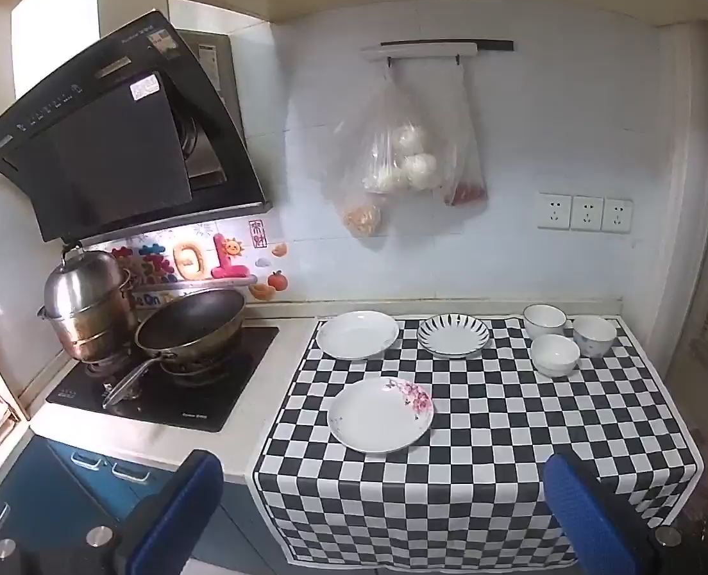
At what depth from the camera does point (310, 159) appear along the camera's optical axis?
842mm

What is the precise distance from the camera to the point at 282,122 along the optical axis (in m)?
0.809

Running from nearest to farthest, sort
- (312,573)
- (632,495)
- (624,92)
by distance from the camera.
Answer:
1. (632,495)
2. (624,92)
3. (312,573)

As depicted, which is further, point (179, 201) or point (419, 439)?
point (179, 201)

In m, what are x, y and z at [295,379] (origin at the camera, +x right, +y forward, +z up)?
(-0.122, 0.799, -0.189)

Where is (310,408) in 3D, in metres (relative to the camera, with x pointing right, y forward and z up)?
(-0.083, 0.714, -0.226)

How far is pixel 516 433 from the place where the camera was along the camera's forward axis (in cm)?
58.9

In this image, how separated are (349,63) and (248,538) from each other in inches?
42.31

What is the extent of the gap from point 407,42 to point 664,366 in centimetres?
93.1

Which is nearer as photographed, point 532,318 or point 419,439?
point 419,439

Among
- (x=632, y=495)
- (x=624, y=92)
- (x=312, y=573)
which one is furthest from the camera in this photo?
(x=312, y=573)

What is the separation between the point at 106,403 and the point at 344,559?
54.8 cm

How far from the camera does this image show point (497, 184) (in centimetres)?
78.8

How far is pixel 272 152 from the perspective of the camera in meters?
0.847

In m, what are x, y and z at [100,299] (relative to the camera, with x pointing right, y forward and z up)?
(-0.628, 0.830, -0.008)

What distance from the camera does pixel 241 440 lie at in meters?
0.660

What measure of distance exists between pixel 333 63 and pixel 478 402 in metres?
0.733

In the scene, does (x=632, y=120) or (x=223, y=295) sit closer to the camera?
(x=632, y=120)

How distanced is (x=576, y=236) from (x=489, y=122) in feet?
1.080

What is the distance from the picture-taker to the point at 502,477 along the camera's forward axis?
515 millimetres

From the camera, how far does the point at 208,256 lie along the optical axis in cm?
101.2

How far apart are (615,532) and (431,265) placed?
0.862 m

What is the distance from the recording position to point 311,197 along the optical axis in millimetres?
884
